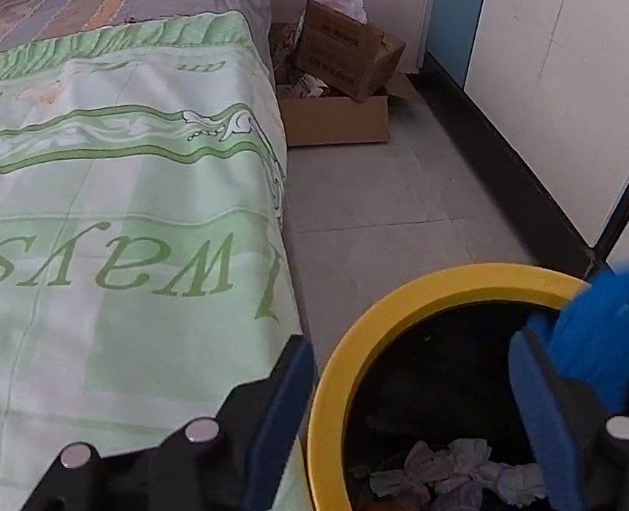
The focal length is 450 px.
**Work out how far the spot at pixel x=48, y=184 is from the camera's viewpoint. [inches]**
It's roughly 14.1in from the lens.

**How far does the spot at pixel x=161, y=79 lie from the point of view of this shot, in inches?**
Depth: 20.1in.

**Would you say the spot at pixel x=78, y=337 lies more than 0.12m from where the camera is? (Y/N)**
Y.

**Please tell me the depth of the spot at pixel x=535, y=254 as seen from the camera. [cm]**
102.7cm, roughly.

